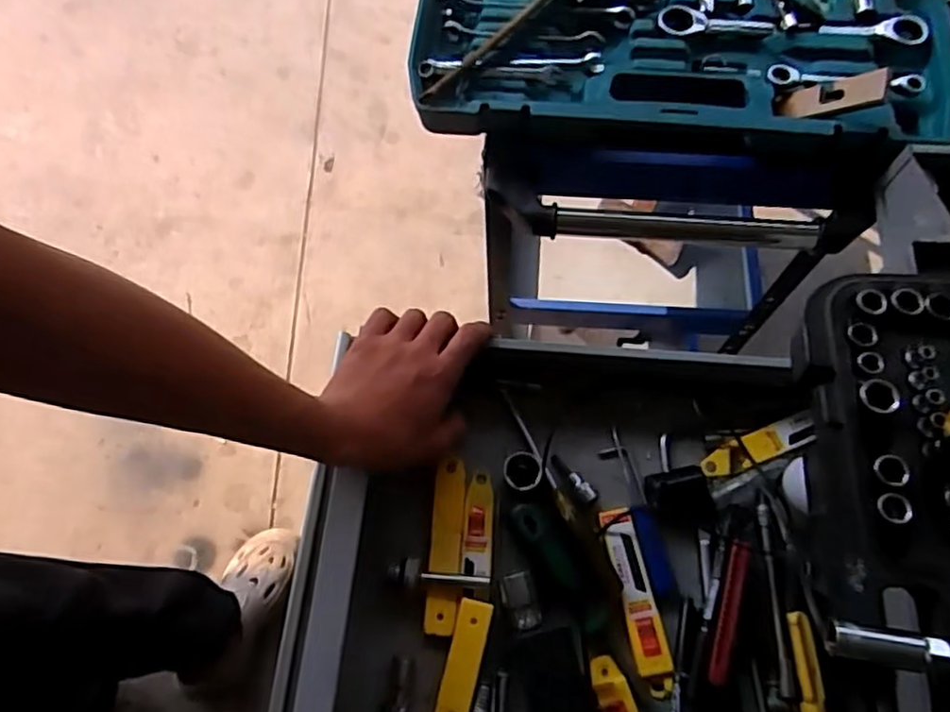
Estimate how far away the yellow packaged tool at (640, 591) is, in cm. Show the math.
Edge pixels: (615, 509), (661, 695)
Actual size parallel to the image plane ≈ 14.0 cm
Apparent size = √((661 − 615)² + (695 − 509)²) = 192 px
Focal length ≈ 670 px
Depth = focal length × actual size / apparent size = 670 × 14.0 / 192 = 48.9 cm
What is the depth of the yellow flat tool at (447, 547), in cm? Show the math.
Edge pixels: (452, 456), (438, 638)
Actual size parallel to the image plane ≈ 13.9 cm
Apparent size = √((452 − 438)² + (638 − 456)²) = 183 px
Depth = focal length × actual size / apparent size = 670 × 13.9 / 183 = 50.9 cm
